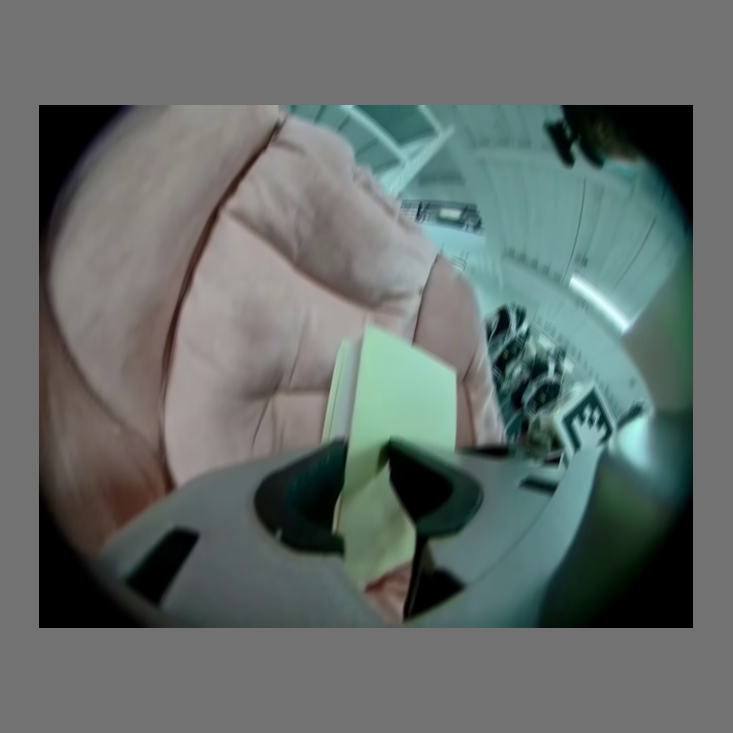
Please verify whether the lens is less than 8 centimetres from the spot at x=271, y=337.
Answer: no
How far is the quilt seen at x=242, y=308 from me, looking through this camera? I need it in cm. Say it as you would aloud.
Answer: eleven centimetres
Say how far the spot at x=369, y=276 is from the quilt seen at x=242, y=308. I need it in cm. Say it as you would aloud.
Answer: sixteen centimetres
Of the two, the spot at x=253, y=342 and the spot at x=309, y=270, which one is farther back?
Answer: the spot at x=309, y=270
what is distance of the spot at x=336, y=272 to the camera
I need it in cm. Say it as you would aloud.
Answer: seventeen centimetres
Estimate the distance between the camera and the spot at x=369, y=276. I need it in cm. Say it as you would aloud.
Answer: nineteen centimetres
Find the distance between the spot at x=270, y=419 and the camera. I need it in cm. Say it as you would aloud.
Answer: fifteen centimetres
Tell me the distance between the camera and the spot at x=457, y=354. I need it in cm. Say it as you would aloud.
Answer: twenty-seven centimetres
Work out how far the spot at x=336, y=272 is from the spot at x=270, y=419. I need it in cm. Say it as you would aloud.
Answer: nineteen centimetres
